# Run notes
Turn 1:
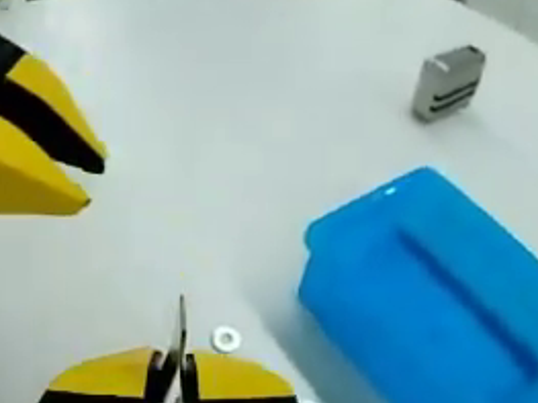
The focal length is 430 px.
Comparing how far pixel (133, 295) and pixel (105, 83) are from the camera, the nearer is pixel (133, 295).
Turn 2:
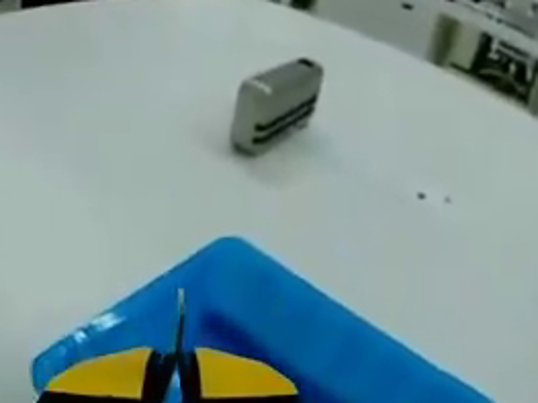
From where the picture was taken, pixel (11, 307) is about twenty centimetres away.
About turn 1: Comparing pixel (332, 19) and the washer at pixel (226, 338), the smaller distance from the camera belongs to the washer at pixel (226, 338).
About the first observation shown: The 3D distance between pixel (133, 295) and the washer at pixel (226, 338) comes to six centimetres.
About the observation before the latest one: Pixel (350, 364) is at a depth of twenty-three centimetres.
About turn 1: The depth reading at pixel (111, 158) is thirty-two centimetres.
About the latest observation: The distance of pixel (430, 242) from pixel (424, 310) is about eight centimetres.
